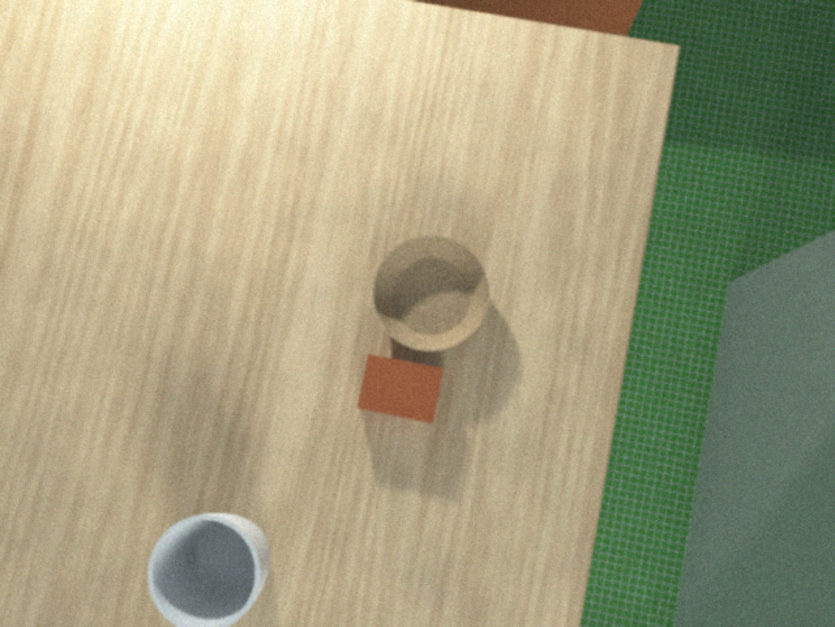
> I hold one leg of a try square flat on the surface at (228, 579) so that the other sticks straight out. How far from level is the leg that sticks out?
90 degrees
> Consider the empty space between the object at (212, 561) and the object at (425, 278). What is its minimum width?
183 mm
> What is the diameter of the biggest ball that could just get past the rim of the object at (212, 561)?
76 mm
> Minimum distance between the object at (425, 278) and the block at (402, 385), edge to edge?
11 mm
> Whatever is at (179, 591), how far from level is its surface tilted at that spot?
83 degrees
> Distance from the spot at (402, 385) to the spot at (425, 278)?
95 mm
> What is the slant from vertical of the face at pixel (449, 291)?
90 degrees
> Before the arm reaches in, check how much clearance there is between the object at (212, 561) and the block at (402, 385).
121 mm
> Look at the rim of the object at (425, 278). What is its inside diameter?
93 mm
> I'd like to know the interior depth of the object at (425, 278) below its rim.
22 mm
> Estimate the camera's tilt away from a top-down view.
8 degrees
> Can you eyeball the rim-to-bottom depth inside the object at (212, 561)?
70 mm
